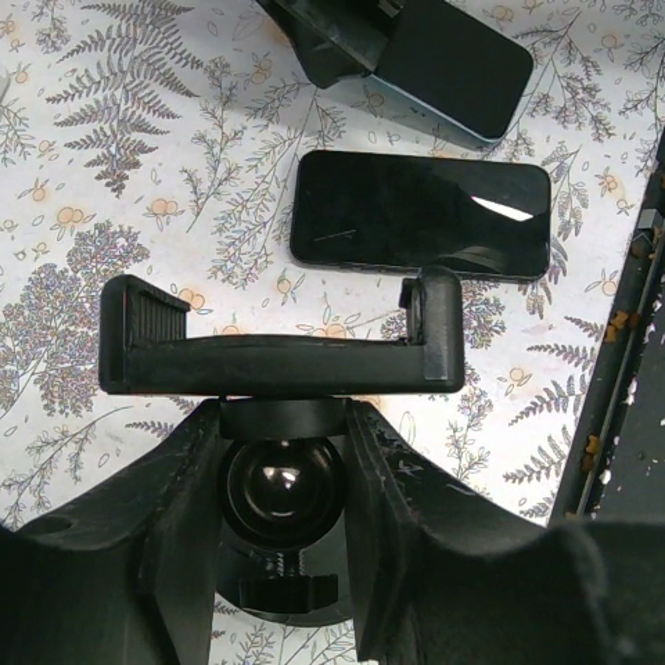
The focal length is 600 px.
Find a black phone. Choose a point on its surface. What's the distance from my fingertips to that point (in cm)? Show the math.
Where the fingertips would meet: at (291, 414), depth ~ 14.9 cm
Black phone: at (394, 214), depth ~ 34.5 cm
Ahead = object depth - fingertip depth = 34.5 - 14.9 = 19.6 cm
Right of the fingertips ~ 5.6 cm
Down from the fingertips ~ -9.1 cm
Straight-line distance = sqrt(ahead**2 + right**2 + down**2) = sqrt(19.6**2 + 5.6**2 + (-9.1)**2) = 22.3 cm
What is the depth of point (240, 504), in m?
0.12
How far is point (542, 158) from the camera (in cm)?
35.3
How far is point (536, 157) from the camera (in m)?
0.35
